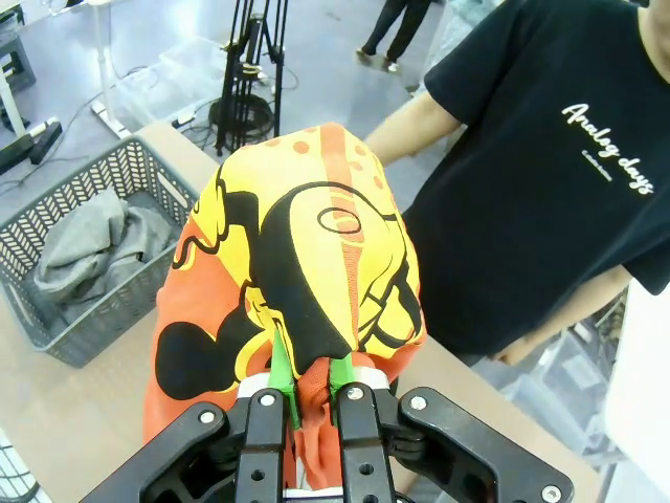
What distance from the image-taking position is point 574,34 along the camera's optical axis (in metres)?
0.31

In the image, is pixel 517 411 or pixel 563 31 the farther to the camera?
pixel 517 411

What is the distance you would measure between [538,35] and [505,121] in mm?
122

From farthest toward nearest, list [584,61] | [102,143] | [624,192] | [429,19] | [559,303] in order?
[429,19] → [102,143] → [559,303] → [624,192] → [584,61]

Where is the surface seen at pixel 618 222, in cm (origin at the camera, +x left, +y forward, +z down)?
(-34.0, 37.1, -4.6)

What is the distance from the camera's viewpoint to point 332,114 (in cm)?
221.4

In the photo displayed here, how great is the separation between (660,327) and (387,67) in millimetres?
2565

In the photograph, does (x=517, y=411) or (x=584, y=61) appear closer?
(x=584, y=61)

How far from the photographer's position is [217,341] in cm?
16.1

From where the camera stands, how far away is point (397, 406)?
0.10 meters

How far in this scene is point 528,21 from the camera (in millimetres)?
346

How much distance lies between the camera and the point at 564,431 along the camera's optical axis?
142.6 cm

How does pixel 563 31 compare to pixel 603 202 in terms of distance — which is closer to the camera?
pixel 563 31

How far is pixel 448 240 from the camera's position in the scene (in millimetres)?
575

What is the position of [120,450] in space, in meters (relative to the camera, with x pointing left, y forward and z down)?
(0.293, 0.415, 0.257)

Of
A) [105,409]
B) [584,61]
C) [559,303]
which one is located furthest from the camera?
[559,303]

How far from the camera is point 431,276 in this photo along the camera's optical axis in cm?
64.4

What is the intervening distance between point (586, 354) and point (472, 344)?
4.721 feet

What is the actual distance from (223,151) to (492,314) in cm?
167.0

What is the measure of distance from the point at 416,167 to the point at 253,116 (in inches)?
38.70

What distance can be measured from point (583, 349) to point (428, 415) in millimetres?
2036

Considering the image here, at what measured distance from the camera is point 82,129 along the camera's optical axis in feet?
5.65

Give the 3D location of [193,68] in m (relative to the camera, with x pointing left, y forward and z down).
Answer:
(0.887, 2.043, -1.189)
